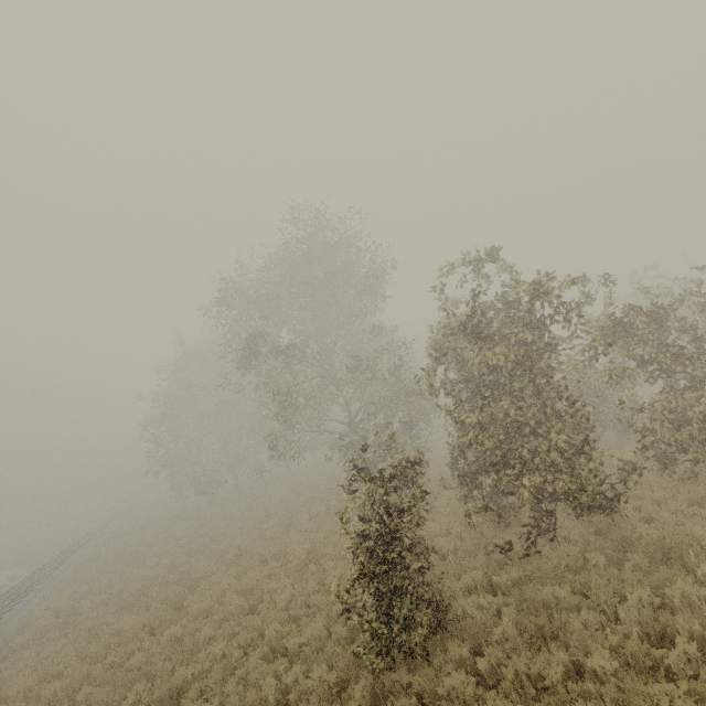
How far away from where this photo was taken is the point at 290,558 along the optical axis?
13070mm

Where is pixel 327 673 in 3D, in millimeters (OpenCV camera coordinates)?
(-501, 6188, 6816)

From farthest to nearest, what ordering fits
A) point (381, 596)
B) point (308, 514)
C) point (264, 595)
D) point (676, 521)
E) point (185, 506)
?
point (185, 506) → point (308, 514) → point (264, 595) → point (676, 521) → point (381, 596)

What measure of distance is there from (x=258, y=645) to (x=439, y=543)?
551 cm

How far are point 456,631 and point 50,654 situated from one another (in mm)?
14178

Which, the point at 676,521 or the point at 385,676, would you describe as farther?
the point at 676,521

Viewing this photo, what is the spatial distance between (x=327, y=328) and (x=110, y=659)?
18076mm

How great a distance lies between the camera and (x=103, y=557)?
85.4 feet

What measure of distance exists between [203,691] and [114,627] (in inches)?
265

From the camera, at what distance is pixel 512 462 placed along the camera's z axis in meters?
8.00

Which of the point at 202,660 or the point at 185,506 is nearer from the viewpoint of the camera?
the point at 202,660

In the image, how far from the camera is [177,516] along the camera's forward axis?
110 feet

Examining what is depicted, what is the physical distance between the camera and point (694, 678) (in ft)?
16.2

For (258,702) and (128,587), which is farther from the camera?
(128,587)

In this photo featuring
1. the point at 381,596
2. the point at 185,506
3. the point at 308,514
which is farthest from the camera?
the point at 185,506

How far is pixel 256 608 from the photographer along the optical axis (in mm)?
10977

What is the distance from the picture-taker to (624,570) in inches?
277

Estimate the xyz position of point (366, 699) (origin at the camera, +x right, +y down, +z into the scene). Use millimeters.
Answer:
(232, 5828, 5930)

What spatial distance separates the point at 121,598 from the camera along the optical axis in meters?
15.6

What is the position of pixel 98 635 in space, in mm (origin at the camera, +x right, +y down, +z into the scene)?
(-8723, 9706, 12109)
